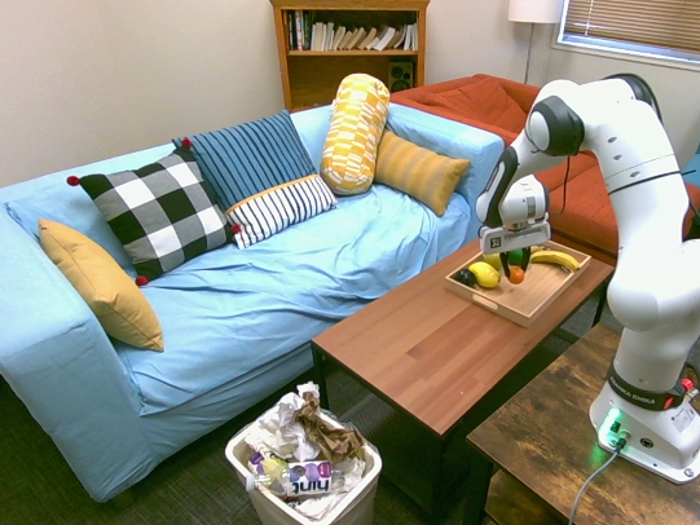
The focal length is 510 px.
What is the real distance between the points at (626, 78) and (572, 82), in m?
0.108
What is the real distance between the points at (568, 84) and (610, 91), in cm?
11.9
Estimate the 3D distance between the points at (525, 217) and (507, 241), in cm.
16.7
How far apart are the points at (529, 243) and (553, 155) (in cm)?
41.4
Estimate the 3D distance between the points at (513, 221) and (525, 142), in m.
0.229
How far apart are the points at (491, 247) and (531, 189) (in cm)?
22.5
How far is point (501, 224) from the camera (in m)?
1.249
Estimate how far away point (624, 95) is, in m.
0.866
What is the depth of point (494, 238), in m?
1.411
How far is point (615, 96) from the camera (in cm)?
86.3
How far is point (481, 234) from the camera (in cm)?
141.0
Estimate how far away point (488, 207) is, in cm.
123.5
